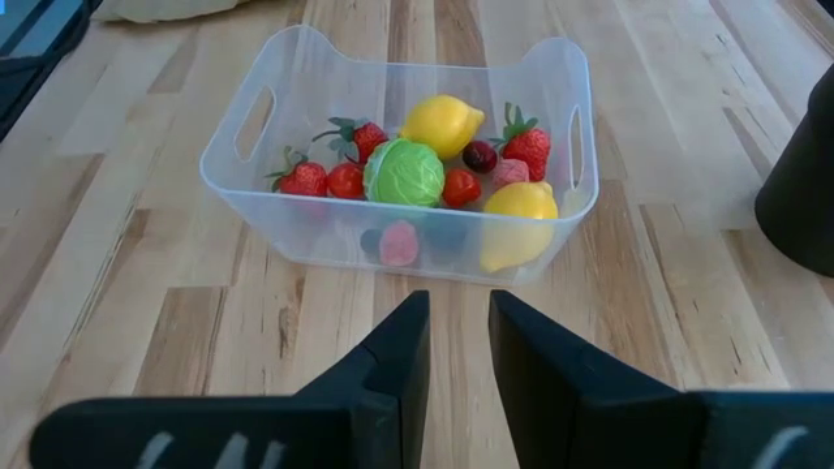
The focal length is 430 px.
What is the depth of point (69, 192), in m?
0.312
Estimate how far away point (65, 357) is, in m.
0.245
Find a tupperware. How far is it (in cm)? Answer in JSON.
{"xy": [319, 85], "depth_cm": 32.4}
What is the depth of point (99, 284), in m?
0.269
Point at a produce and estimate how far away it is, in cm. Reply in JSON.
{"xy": [445, 121], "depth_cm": 28.1}
